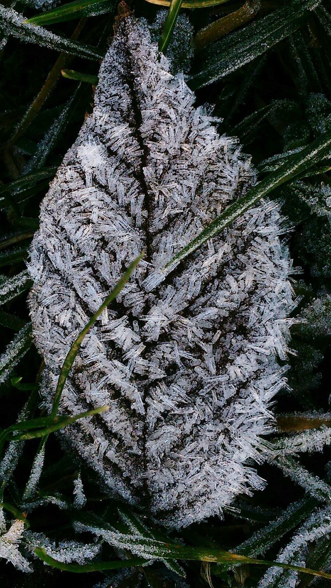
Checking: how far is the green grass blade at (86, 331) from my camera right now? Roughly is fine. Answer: Depth: 0.10 meters.
